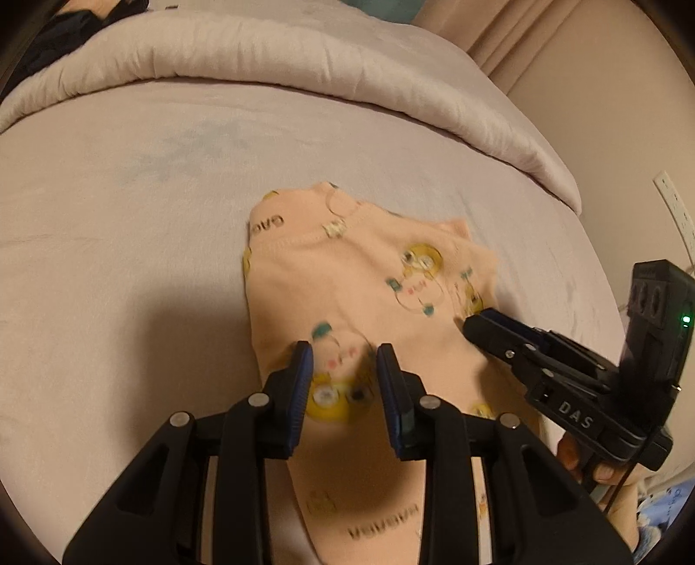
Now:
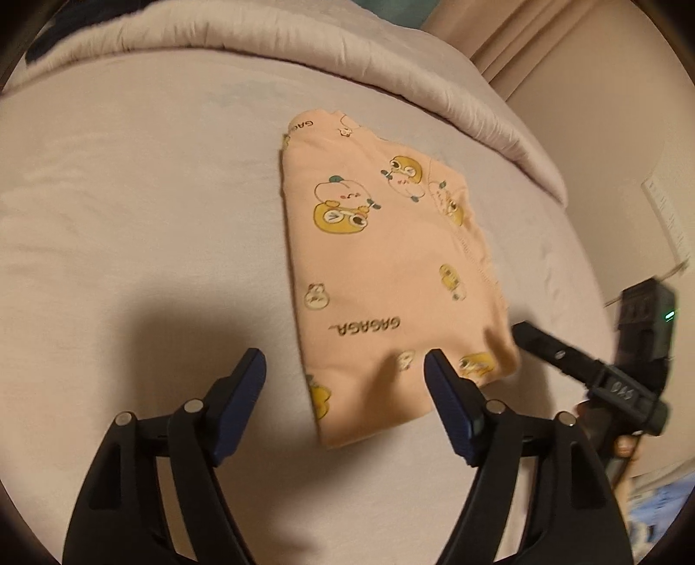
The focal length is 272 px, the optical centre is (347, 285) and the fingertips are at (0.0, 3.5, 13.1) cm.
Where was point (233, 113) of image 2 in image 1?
[175, 192]
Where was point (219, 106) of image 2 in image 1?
[157, 180]
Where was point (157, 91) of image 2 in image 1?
[82, 164]
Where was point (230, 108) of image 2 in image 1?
[171, 183]
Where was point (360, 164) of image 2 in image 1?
[356, 285]
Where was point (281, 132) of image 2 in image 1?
[244, 220]
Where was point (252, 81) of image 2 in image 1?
[205, 125]
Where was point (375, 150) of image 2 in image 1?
[378, 244]
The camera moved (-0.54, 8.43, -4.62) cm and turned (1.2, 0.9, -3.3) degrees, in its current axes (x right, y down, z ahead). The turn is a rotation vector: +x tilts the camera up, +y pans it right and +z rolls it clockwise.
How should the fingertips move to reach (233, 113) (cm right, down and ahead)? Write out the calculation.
In image 1: (175, 192)
Lens distortion: too large to triangulate
Estimated depth ≈ 17.0 cm
Right of the camera ≈ -9.1 cm
Down from the camera ≈ -13.7 cm
From the fingertips = (right, down, depth) - fingertips = (-9.1, -13.7, 17.0) - (0.0, 3.5, 13.1) = (-9.1, -17.2, 3.9) cm
Between the fingers? no
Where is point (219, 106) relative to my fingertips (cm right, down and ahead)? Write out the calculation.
In image 1: (157, 180)
Lens distortion: too large to triangulate
Estimated depth ≈ 16.7 cm
Right of the camera ≈ -10.5 cm
Down from the camera ≈ -14.6 cm
From the fingertips = (right, down, depth) - fingertips = (-10.5, -14.6, 16.7) - (0.0, 3.5, 13.1) = (-10.5, -18.1, 3.6) cm
Between the fingers? no
